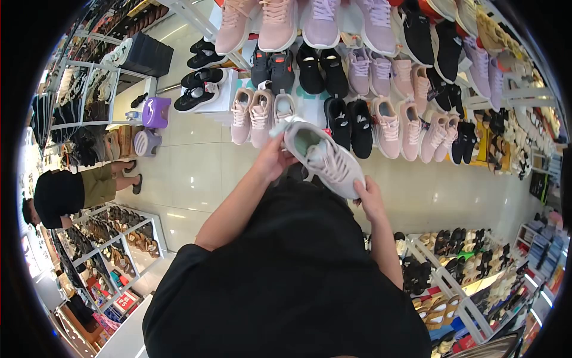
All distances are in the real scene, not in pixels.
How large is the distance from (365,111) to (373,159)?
744mm

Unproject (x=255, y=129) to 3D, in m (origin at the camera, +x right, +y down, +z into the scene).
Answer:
(-0.170, -0.252, 0.699)

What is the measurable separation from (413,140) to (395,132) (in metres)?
0.096

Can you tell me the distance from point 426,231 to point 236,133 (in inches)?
72.47

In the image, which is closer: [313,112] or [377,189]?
[377,189]

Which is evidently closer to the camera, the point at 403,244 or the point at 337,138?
the point at 337,138

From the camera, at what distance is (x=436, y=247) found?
133.7 cm

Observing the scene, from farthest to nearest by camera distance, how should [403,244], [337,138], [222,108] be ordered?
[403,244] > [222,108] > [337,138]

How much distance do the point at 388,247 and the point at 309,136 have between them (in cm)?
31.1

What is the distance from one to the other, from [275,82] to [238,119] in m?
0.231

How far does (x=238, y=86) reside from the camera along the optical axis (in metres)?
0.700

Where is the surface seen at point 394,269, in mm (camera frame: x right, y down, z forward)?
(234, 188, 362)

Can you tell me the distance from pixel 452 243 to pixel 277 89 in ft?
6.582

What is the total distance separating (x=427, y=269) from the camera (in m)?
0.857

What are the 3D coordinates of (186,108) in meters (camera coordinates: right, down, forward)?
(-0.565, -0.422, 0.732)

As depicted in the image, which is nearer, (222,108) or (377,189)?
(377,189)

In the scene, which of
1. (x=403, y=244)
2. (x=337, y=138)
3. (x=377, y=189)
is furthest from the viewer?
(x=403, y=244)

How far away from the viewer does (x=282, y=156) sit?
422mm

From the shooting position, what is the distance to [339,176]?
0.375 m

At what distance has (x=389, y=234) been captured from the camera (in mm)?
382

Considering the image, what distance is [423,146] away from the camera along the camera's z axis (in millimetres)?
686

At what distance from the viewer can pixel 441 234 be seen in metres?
1.255

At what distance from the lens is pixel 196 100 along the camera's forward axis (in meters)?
0.696
